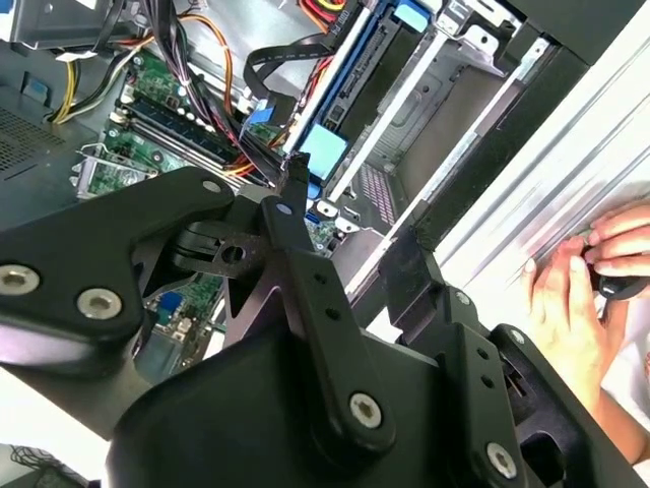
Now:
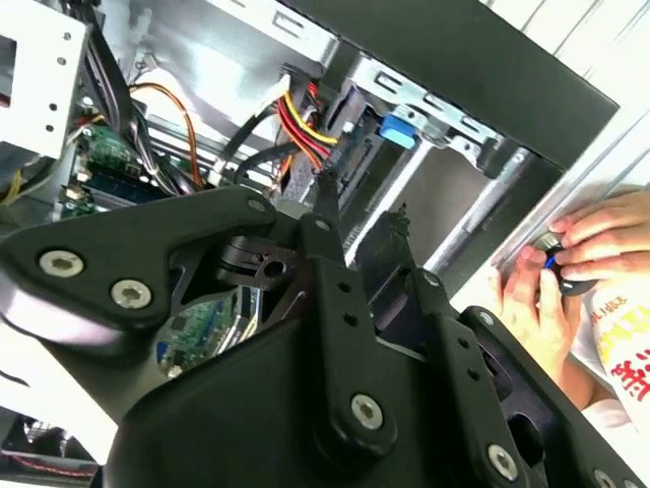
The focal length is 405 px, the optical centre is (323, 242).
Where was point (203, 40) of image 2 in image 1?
out of view
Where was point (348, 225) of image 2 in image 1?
[357, 125]
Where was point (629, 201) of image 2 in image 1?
out of view
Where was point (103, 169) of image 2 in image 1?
[146, 99]
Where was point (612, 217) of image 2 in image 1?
out of view
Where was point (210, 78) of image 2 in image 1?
[254, 22]
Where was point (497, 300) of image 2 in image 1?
[527, 299]
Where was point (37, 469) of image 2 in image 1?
hidden
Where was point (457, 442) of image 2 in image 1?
on the gripper
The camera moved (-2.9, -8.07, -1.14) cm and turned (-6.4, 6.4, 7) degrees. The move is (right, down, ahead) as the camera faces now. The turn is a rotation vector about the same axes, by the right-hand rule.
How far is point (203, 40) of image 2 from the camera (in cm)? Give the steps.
In image 1: out of view, so can't triangulate
Depth by eye ≈ 30.0 cm
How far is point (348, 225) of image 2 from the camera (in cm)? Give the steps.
In image 1: (357, 125)
Lens distortion: small
Corrected for the turn = (357, 125) rotated by (6.4, -6.4, -7) degrees = (294, 74)
Disparity in y = 74 − 225 = -151 px
Pixels from centre = 74 − 242 = -168 px
Depth = (focal length × move down − pixels from centre × move ahead) / disparity = (405 × (-8.07) − (-168) × (-1.14)) / (-151) = (-3268.35 − 191.52) / (-151) = -3459.87 / (-151) = 22.9 cm
